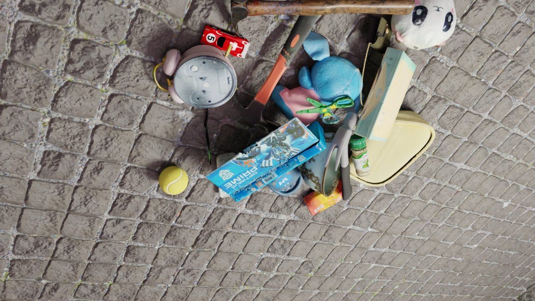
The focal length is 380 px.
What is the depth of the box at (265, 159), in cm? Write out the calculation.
Edges: (221, 189), (320, 126)
True size across the line of sight: about 25.5 cm
Size in the image = sqrt((320 - 221)^2 + (189 - 126)^2) = 117 px
Distance from the camera = focal length * true size / size in the image = 380 * 25.5 / 117 = 82.8 cm
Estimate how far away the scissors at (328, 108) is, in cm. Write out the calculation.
Edges: (296, 112), (354, 103)
True size across the line of sight: about 12.4 cm
Size in the image = sqrt((354 - 296)^2 + (112 - 103)^2) = 59 px
Distance from the camera = focal length * true size / size in the image = 380 * 12.4 / 59 = 79.9 cm
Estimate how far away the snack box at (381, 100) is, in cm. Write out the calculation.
Edges: (403, 51), (369, 139)
True size across the line of sight: about 21.2 cm
Size in the image = sqrt((403 - 369)^2 + (139 - 51)^2) = 94 px
Distance from the camera = focal length * true size / size in the image = 380 * 21.2 / 94 = 85.7 cm
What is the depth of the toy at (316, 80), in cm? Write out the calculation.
Edges: (328, 42), (283, 113)
True size across the line of sight: about 18.1 cm
Size in the image = sqrt((328 - 283)^2 + (113 - 42)^2) = 84 px
Distance from the camera = focal length * true size / size in the image = 380 * 18.1 / 84 = 81.9 cm
